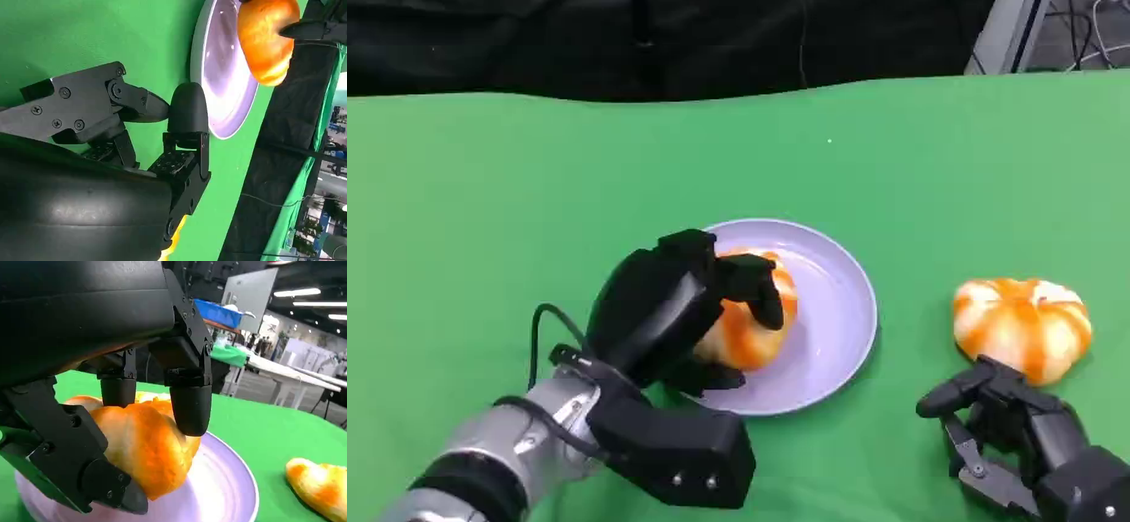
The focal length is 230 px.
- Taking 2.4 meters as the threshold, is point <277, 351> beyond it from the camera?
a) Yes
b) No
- a
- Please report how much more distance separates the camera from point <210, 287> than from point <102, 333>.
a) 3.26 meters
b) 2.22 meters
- b
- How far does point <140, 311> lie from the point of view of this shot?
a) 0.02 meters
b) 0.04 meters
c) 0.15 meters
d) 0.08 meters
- d
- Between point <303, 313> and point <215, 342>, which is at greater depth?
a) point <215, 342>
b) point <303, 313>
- b
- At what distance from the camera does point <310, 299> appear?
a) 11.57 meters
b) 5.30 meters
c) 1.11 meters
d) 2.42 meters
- b
